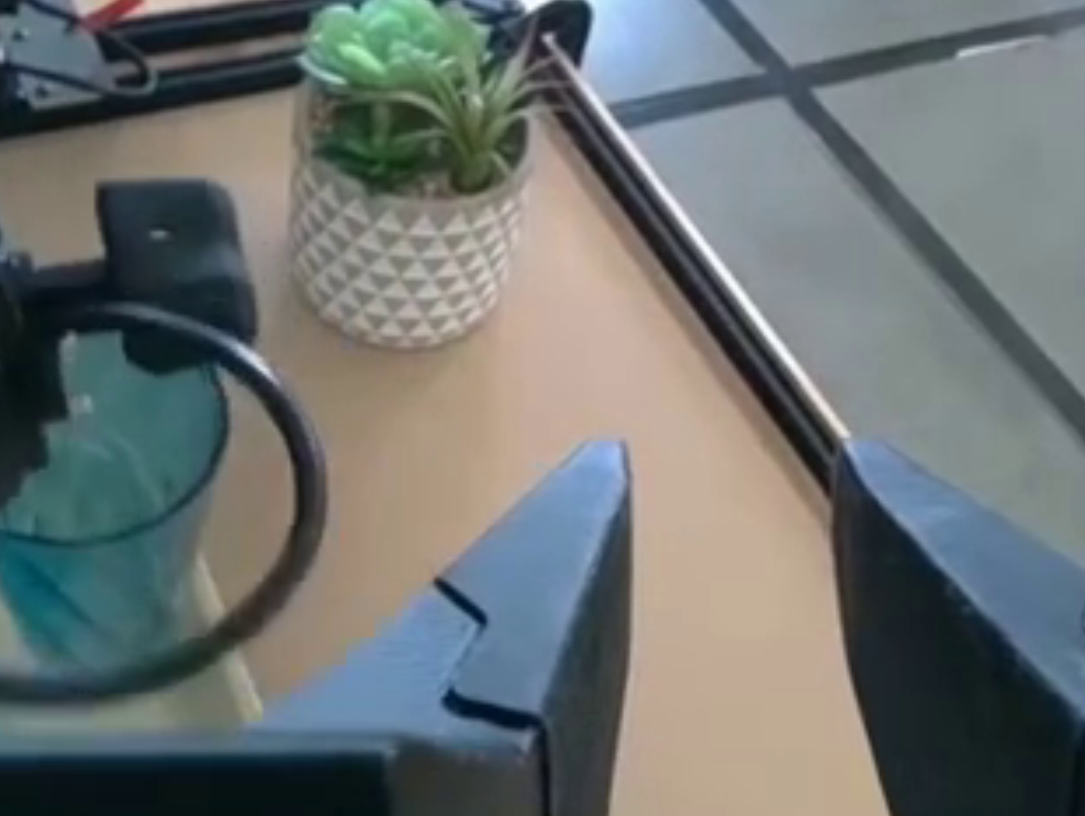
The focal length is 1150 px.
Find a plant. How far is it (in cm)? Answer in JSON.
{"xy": [425, 110], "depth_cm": 60.2}
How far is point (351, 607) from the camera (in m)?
0.584
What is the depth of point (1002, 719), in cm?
7.1
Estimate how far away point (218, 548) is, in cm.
58.5
